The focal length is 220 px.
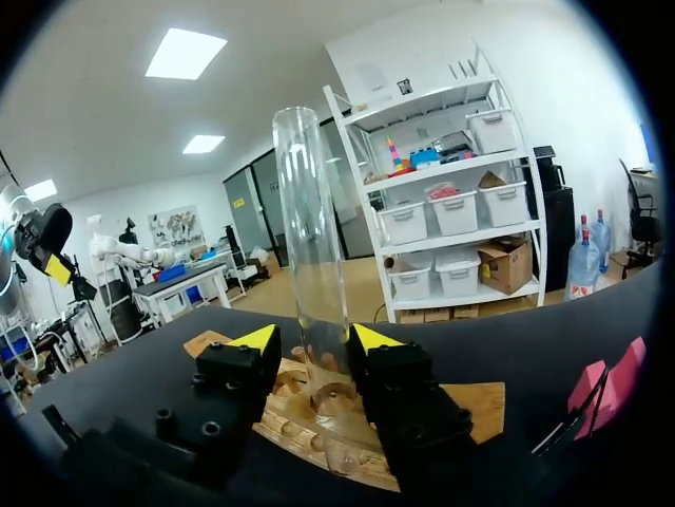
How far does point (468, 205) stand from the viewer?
101.3 centimetres

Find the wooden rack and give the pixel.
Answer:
(475,406)

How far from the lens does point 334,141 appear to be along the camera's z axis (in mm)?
3032

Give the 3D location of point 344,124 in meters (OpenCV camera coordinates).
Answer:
(0.153, -0.789, 1.297)

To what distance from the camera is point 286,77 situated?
7.278 feet

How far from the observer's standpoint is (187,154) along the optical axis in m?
3.41

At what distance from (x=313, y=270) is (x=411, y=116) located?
1773mm

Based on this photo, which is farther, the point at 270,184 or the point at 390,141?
the point at 270,184

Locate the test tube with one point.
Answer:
(311, 233)

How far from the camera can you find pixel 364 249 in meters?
3.33

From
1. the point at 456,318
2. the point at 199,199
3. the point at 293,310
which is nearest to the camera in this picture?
the point at 456,318

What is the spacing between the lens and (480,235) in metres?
1.01

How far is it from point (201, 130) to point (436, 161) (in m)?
3.35

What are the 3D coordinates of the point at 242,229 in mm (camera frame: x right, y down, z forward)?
(-1721, -344, 4680)

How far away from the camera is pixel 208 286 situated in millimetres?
3393

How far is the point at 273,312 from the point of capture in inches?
91.88

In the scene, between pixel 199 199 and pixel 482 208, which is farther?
pixel 199 199

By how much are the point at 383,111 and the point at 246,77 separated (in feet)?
6.11

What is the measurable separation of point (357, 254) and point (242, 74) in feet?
9.79
